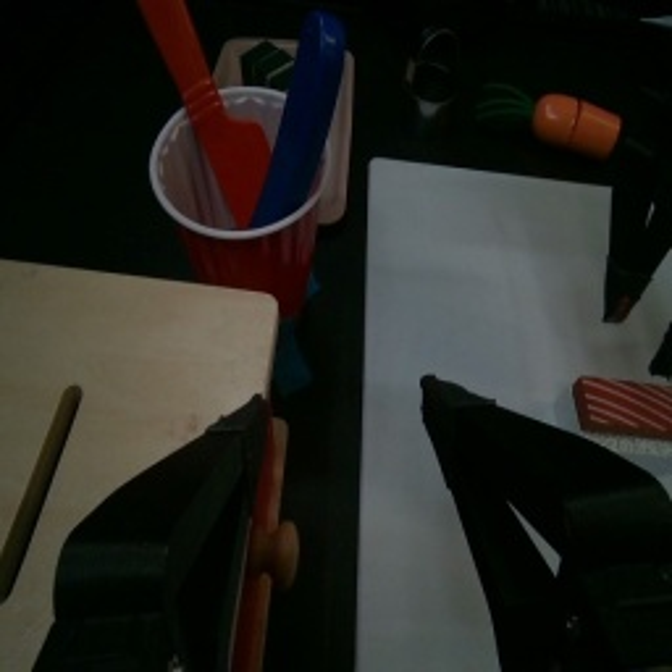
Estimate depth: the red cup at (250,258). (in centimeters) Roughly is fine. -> Roughly 21cm.
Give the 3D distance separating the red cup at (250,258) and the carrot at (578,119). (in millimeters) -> My estimate is 325mm.
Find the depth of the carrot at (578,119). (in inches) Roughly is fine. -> Roughly 14in from the viewpoint.
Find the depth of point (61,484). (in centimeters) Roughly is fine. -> 14cm from the camera.
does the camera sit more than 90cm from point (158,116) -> Nope
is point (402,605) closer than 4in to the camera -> Nope
